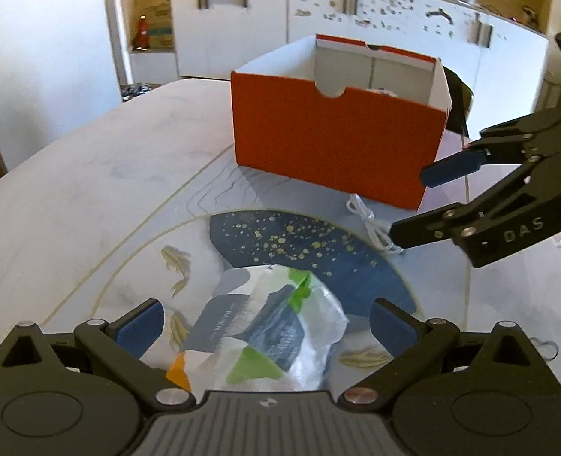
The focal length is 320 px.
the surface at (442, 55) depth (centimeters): 151.5
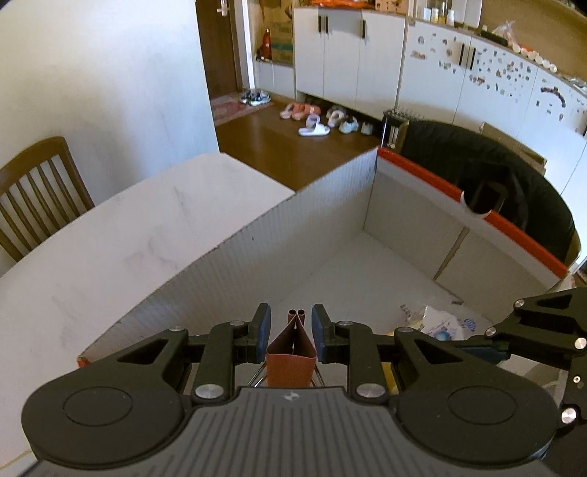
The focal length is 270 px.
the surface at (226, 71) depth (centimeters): 241.2
